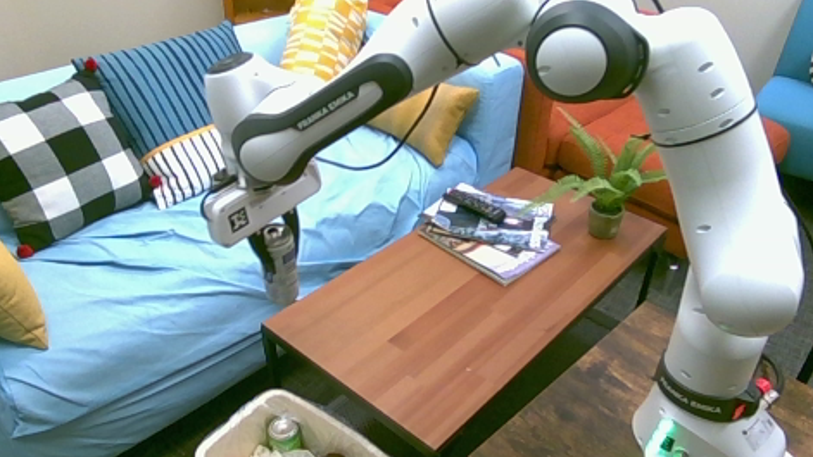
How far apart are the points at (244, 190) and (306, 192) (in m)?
0.121
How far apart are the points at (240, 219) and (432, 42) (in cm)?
41.3
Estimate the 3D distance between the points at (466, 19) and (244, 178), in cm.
41.5
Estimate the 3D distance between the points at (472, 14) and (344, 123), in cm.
19.5
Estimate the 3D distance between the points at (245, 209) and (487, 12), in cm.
47.5
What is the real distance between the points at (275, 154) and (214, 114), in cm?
15.5
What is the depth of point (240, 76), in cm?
91.4
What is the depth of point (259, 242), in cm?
107.7
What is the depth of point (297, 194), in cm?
109.0
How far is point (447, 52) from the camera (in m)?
0.787
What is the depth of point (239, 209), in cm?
101.8
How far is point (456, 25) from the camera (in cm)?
75.5
